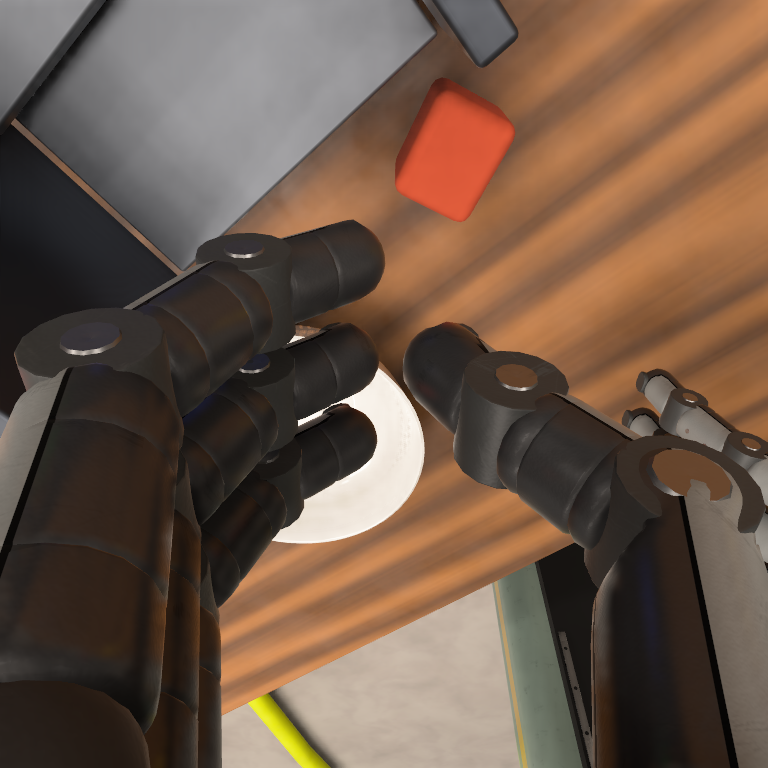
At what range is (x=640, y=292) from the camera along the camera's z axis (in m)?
0.359

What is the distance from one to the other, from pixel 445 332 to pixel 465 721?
2.511 metres

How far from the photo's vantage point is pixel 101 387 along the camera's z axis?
0.222ft

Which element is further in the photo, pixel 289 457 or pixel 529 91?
pixel 529 91

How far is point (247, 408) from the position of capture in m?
0.107

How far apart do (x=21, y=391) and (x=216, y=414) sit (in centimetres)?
15.2

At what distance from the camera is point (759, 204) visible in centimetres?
32.9

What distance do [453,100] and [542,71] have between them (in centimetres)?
6.8

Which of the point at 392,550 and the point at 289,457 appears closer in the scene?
the point at 289,457

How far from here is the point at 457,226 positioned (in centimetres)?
34.0

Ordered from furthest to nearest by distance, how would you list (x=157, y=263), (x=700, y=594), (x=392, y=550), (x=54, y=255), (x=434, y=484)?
(x=392, y=550)
(x=434, y=484)
(x=157, y=263)
(x=54, y=255)
(x=700, y=594)

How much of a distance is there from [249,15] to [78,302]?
0.148m

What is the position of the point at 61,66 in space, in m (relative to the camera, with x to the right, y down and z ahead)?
(-0.150, -0.148, 0.281)

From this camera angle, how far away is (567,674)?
85.2 cm

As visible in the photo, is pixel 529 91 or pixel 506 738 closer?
pixel 529 91

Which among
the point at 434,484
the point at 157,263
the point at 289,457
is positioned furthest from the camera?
the point at 434,484

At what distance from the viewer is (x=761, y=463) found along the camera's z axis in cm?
23.5

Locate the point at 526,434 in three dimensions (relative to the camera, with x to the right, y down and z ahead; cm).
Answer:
(2.4, 0.9, 10.4)

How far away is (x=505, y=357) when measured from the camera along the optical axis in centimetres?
11.8

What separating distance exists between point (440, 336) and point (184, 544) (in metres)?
0.065

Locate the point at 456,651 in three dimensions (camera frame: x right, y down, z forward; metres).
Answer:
(0.242, 0.895, 2.022)

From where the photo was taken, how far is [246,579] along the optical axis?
51.3 centimetres

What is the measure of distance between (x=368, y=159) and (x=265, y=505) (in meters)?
0.246
